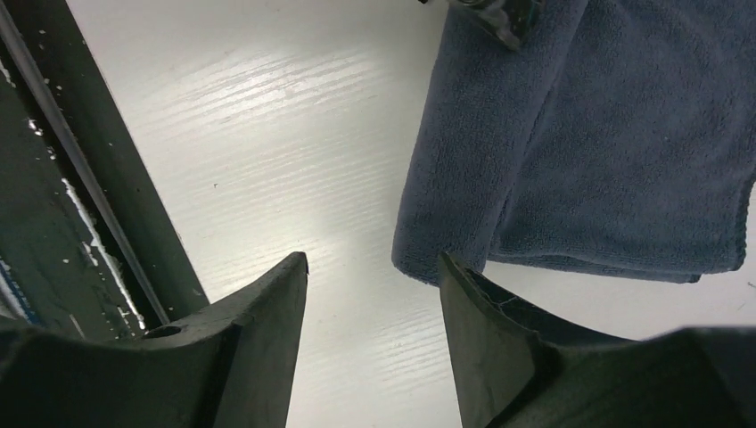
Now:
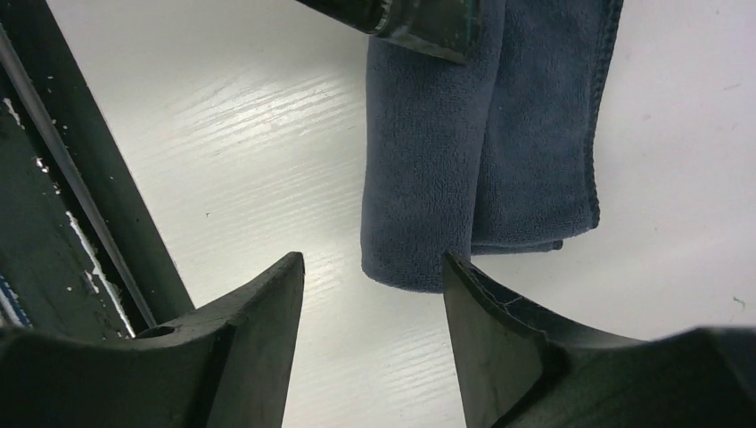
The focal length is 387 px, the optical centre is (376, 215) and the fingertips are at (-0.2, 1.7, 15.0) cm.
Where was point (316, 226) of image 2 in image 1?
[330, 200]
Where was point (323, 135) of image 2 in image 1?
[340, 105]
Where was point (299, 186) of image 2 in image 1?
[314, 158]
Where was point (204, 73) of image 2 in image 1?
[216, 33]
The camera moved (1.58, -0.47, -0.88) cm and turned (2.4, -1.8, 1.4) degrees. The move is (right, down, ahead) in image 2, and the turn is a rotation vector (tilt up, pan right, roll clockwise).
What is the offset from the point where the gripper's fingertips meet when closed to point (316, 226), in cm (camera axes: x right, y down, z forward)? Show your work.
In image 1: (330, 200)
Lens distortion: small
With the camera's turn undone = (330, 200) rotated by (-2.4, 1.8, -1.4) degrees = (342, 217)
Disparity in x = 342 - 316 = 26 px
Pixels from centre = 342 - 376 = -34 px
Depth = (focal length * move right - pixels from centre * move ahead) / disparity = (387 * 1.58 - (-34) * (-0.88)) / 26 = (611.46 - 29.92) / 26 = 581.54 / 26 = 22.4 cm
Right of the camera = (x - centre x) * depth / focal length = (316 - 376) * 22.4 / 387 = -3.5 cm
Down from the camera = (y - centre y) * depth / focal length = (226 - 215) * 22.4 / 387 = 0.6 cm
From the fingertips = (right, down, depth) - fingertips = (-3.5, 0.6, 22.4) - (-0.2, 1.7, 15.0) = (-3.3, -1.1, 7.4) cm
Between the fingers? no
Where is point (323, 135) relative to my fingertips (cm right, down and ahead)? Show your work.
In image 1: (340, 105)
Lens distortion: small
With the camera's turn undone = (340, 105) rotated by (-2.4, 1.8, -1.4) degrees = (350, 123)
Disparity in x = 350 - 323 = 27 px
Pixels from centre = 350 - 376 = -26 px
Depth = (focal length * move right - pixels from centre * move ahead) / disparity = (387 * 1.58 - (-26) * (-0.88)) / 27 = (611.46 - 22.88) / 27 = 588.58 / 27 = 21.8 cm
Right of the camera = (x - centre x) * depth / focal length = (323 - 376) * 21.8 / 387 = -3.0 cm
Down from the camera = (y - centre y) * depth / focal length = (135 - 215) * 21.8 / 387 = -4.5 cm
From the fingertips = (right, down, depth) - fingertips = (-3.0, -4.5, 21.8) - (-0.2, 1.7, 15.0) = (-2.8, -6.2, 6.8) cm
Between the fingers? no
